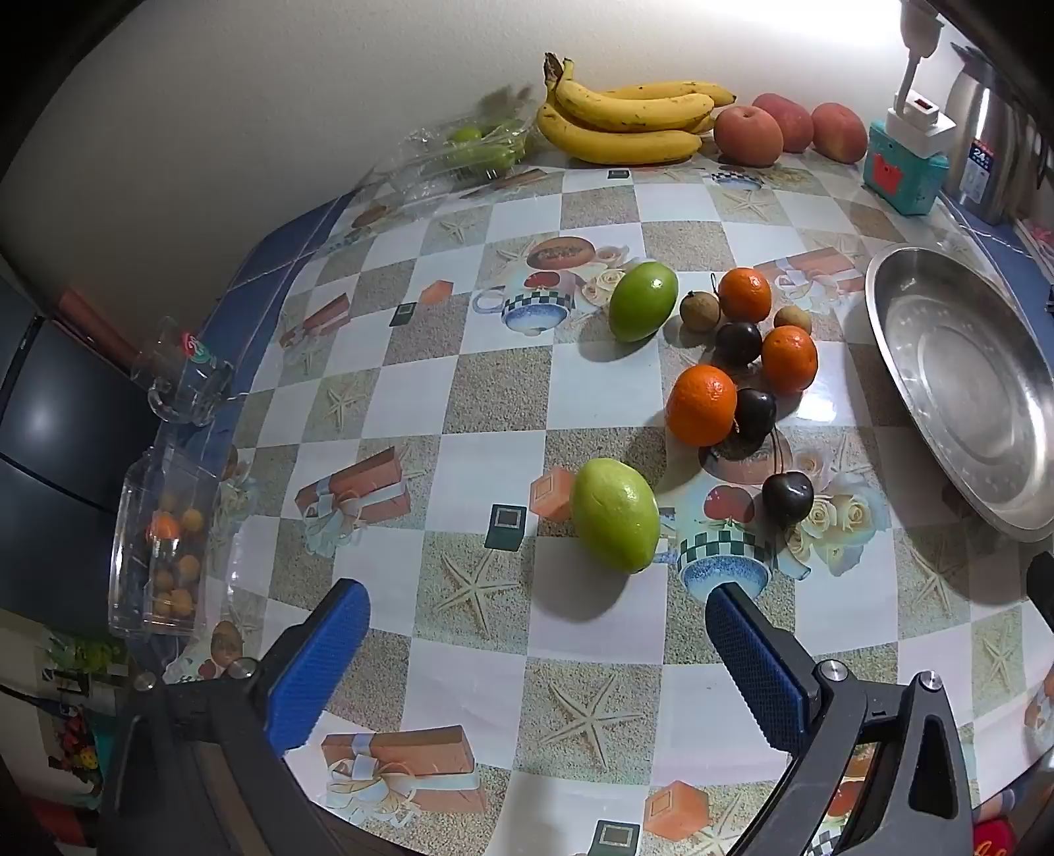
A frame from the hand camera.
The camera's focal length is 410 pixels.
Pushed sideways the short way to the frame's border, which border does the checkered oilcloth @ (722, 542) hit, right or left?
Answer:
right
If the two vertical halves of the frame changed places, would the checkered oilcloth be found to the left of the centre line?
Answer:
yes
